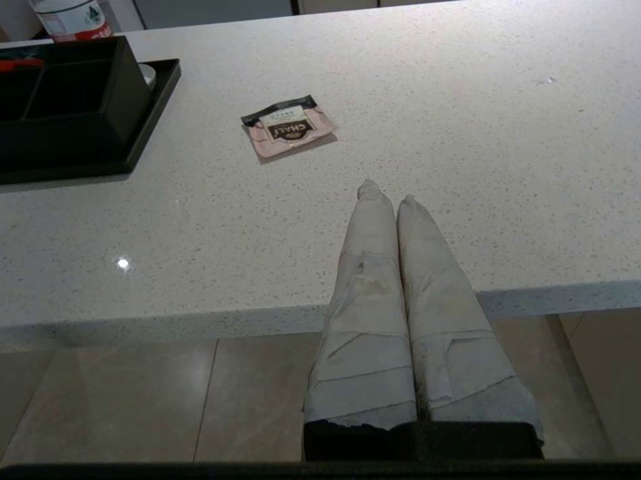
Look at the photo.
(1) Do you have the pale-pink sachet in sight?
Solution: Yes.
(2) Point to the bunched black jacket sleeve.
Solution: The camera can't see the bunched black jacket sleeve from here.
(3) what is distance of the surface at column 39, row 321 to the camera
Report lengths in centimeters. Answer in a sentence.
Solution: The estimated depth of the surface at column 39, row 321 from the camera is 35.9 cm.
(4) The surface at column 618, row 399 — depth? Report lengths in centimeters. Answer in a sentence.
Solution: The camera sees the surface at column 618, row 399 at a depth of 87.0 cm.
